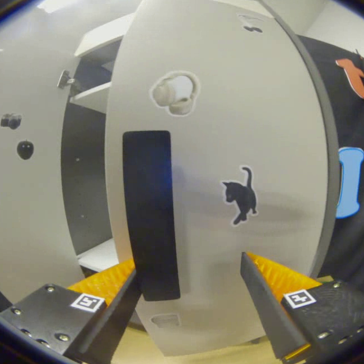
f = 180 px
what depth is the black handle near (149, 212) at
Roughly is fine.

About 11 centimeters.

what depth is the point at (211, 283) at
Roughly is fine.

About 15 centimeters.

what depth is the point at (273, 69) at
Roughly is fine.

About 14 centimeters.

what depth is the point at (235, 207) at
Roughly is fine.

About 15 centimeters.

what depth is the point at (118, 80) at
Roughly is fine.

About 14 centimeters.

